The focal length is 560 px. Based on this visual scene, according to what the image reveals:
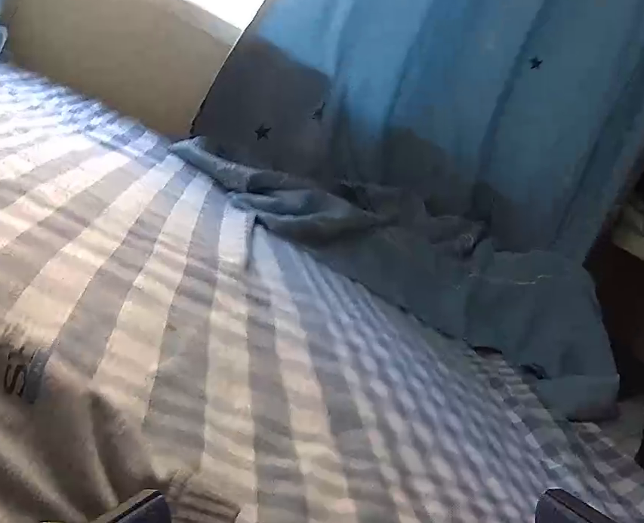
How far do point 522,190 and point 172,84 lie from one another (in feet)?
2.755

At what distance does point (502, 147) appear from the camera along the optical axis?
4.243ft

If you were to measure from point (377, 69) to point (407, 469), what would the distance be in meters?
0.996

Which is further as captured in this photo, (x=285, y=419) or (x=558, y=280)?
(x=558, y=280)

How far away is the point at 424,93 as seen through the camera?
48.79 inches

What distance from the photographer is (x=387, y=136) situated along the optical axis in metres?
1.244

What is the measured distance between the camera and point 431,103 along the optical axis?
124.9 cm

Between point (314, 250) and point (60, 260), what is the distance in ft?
1.741

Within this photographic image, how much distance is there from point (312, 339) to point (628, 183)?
998 millimetres

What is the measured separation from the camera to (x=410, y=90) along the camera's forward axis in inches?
48.07

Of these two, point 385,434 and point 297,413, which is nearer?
point 297,413

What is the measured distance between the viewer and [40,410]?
168 mm

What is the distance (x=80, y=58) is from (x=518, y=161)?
1.025 m

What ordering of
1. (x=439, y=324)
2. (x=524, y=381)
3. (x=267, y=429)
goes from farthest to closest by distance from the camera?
(x=439, y=324), (x=524, y=381), (x=267, y=429)

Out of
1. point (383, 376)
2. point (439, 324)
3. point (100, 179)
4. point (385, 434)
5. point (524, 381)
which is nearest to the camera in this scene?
point (385, 434)

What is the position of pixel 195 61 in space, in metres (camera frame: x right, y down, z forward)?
(-0.267, -0.431, 1.130)

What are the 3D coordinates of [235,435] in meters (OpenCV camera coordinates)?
(-0.048, 0.093, 0.291)

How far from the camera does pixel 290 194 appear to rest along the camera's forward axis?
940 mm

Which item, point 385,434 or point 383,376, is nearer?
point 385,434

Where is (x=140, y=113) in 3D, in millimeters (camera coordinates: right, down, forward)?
(-384, -324, 1133)

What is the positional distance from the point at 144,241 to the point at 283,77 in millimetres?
782

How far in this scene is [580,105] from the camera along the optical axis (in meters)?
1.244

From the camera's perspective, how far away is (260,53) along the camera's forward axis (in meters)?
1.128
